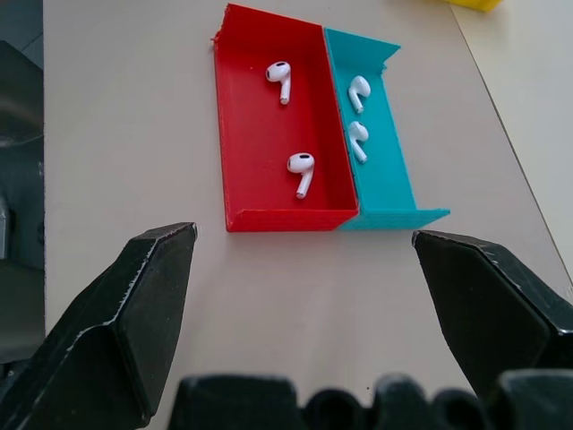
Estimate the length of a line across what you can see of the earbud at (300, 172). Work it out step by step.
Real size ≈ 3.0 cm
Opposite edges: (300, 153), (300, 198)
Size in pixels = 198 - 153 = 45 px
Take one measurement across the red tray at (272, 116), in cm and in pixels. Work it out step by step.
Real size ≈ 7.9 cm
Opposite edges: (219, 121), (339, 112)
Size in pixels = √((339 - 219)² + (121 - 112)²) = 120 px
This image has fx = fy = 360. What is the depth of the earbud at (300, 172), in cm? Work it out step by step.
Depth = focal length × real size / size in pixels = 360 × 3.0 / 45 = 24.0 cm
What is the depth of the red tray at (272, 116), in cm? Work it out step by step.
Depth = focal length × real size / size in pixels = 360 × 7.9 / 120 = 23.7 cm
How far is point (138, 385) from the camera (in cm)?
6.3
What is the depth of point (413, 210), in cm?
22.3
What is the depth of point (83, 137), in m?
0.199
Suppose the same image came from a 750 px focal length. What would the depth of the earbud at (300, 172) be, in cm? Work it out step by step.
Depth = focal length × real size / size in pixels = 750 × 3.0 / 45 = 50.0 cm
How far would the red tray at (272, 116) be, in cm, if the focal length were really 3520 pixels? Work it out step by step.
Depth = focal length × real size / size in pixels = 3520 × 7.9 / 120 = 231.7 cm
